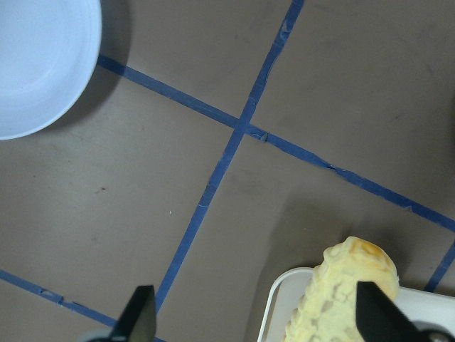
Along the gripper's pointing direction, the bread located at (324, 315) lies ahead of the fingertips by 110 mm.
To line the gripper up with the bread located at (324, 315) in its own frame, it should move 68 mm right and 76 mm down.
